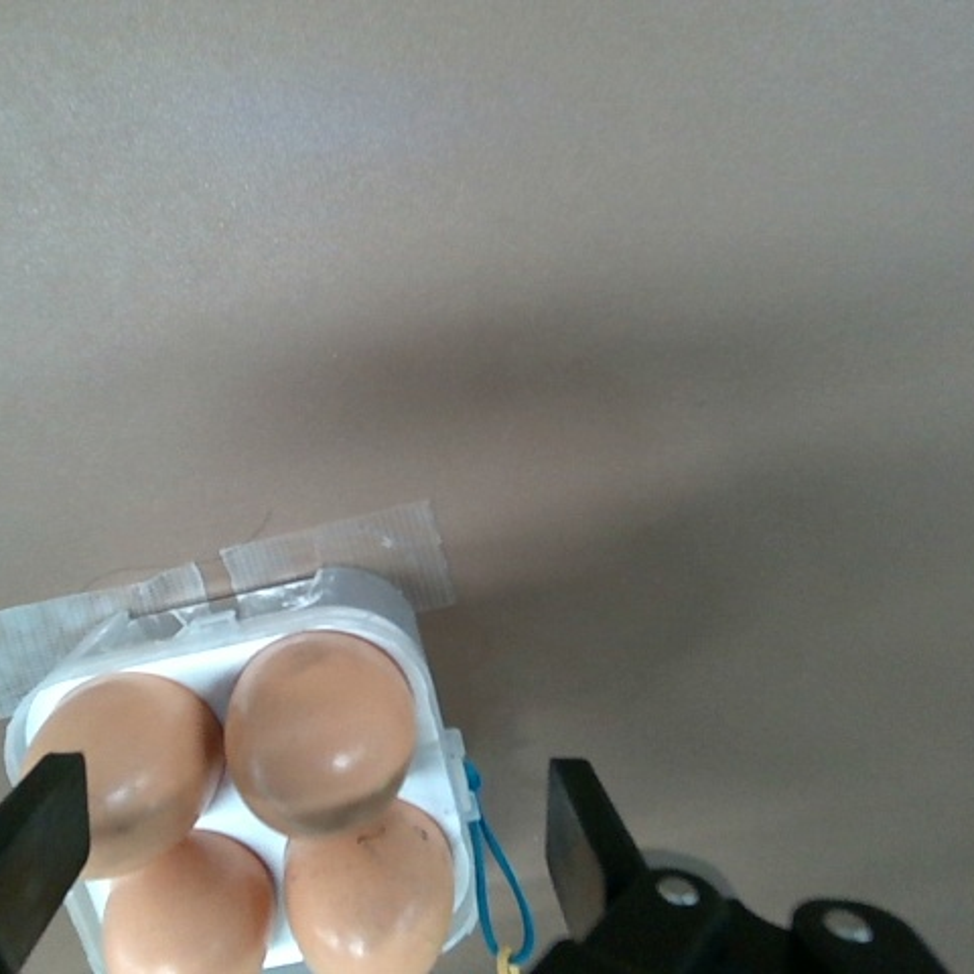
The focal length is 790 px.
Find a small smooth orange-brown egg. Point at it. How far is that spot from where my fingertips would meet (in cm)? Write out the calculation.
Where the fingertips would meet: pixel (324, 776), depth ~ 16.4 cm
Small smooth orange-brown egg: pixel (193, 914), depth ~ 17.9 cm
Ahead = object depth - fingertip depth = 17.9 - 16.4 = 1.5 cm
Right of the fingertips ~ -3.1 cm
Down from the fingertips ~ 3.8 cm
Distance = sqrt(ahead**2 + right**2 + down**2) = sqrt(1.5**2 + (-3.1)**2 + 3.8**2) = 5.1 cm
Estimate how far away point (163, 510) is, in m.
0.20
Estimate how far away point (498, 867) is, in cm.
23.3
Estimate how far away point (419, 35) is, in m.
0.18
